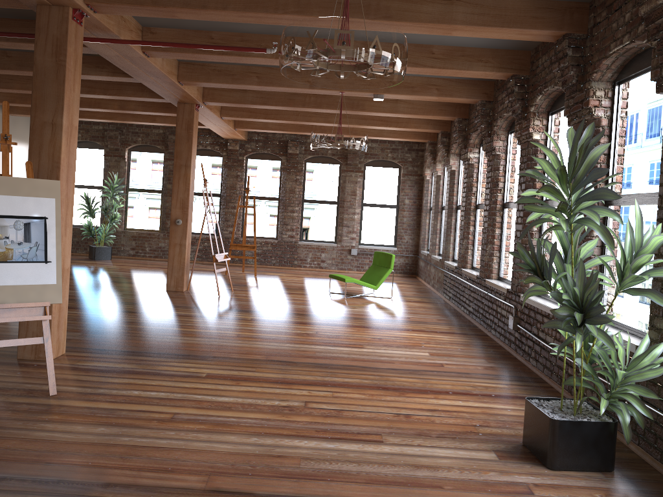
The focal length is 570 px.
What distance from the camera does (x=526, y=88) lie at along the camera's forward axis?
6.40 metres

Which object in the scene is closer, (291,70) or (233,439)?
(233,439)

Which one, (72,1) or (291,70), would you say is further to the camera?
(72,1)

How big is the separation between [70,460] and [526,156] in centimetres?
532

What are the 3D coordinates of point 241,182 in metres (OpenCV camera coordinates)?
(-2.24, -0.99, 14.24)

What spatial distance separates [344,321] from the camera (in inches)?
305

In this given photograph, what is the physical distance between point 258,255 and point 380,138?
14.2 ft

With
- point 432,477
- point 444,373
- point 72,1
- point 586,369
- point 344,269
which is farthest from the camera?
point 344,269

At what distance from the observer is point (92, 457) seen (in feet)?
10.5

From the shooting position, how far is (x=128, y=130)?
14.2 metres

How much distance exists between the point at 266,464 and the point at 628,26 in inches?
154

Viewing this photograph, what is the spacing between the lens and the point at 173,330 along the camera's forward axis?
652cm

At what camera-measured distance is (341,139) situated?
24.8 ft

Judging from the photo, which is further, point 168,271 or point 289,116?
point 289,116

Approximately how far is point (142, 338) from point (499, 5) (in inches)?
187

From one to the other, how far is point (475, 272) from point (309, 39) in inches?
246

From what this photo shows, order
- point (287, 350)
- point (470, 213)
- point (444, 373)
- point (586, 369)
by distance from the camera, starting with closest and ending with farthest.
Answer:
point (586, 369) → point (444, 373) → point (287, 350) → point (470, 213)

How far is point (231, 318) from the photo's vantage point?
292 inches

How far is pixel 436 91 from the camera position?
7.85 m

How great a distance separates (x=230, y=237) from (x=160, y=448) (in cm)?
1100

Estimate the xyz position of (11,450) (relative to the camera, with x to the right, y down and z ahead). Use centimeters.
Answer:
(-180, 129, 322)

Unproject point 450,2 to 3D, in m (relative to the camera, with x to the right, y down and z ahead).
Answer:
(1.02, -1.88, 4.92)

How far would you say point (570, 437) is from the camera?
11.2 feet
